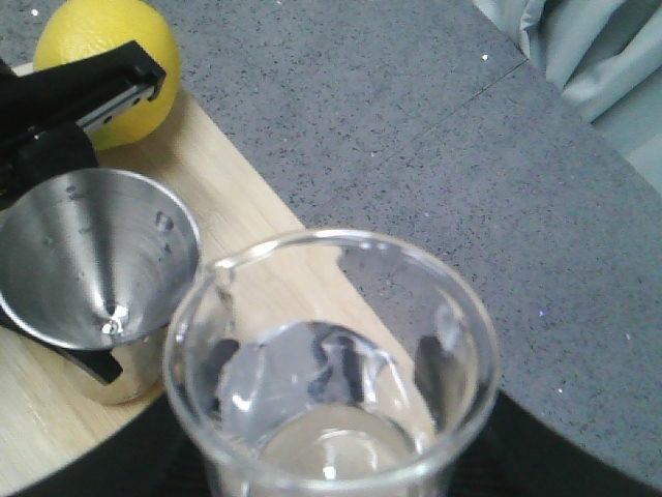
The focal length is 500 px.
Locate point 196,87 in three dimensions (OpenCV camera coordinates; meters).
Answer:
(-0.092, -0.099, 0.336)

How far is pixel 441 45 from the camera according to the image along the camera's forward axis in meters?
0.45

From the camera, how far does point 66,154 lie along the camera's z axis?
162mm

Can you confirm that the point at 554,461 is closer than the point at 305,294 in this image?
Yes

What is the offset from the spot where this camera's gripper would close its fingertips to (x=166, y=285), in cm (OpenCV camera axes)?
(-4.8, -1.9, 2.4)

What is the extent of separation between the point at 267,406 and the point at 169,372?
0.03 m

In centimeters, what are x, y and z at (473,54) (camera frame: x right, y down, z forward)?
(12.5, -16.5, 46.1)

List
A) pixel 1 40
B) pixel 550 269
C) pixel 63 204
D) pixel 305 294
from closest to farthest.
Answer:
1. pixel 305 294
2. pixel 63 204
3. pixel 1 40
4. pixel 550 269

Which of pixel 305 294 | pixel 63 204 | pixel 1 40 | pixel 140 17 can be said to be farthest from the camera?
pixel 1 40

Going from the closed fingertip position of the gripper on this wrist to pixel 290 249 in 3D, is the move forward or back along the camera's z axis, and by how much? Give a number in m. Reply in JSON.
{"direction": "back", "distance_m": 0.022}

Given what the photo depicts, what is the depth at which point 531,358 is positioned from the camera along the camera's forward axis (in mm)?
339

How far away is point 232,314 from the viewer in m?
0.10

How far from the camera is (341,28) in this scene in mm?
413

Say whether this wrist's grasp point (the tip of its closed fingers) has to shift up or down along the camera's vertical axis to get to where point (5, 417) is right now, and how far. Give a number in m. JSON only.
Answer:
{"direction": "down", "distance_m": 0.041}

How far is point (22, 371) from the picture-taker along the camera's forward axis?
21.7cm

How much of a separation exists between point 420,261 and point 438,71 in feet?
1.24

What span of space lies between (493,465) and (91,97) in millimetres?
183

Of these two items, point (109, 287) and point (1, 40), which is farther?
point (1, 40)

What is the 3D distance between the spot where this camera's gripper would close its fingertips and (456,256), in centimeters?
25.2

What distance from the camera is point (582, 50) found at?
44.4 centimetres

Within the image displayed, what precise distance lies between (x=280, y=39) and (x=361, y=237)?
0.33 meters

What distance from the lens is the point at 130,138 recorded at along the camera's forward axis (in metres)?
0.26

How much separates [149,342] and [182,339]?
1.84 inches

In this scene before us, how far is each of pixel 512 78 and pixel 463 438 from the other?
45.2cm

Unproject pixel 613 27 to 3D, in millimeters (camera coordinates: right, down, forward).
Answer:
(234, -176, 428)

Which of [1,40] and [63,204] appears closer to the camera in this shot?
[63,204]

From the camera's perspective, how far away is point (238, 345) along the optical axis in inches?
3.79
